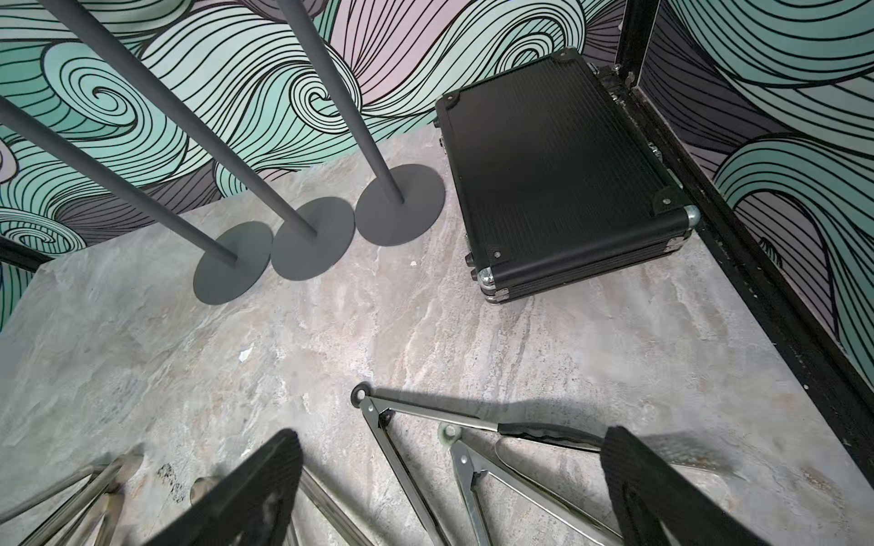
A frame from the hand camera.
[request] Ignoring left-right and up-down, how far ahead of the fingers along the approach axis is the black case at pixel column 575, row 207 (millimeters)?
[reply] 247 mm
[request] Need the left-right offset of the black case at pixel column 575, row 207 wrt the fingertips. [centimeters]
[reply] right by 13.1 cm
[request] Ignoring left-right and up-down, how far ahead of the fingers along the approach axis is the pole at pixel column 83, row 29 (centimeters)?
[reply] 21.4 cm
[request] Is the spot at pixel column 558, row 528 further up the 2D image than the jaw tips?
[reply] no
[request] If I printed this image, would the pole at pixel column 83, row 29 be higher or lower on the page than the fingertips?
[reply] higher
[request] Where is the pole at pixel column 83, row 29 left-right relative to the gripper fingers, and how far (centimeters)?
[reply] left by 27.2 cm
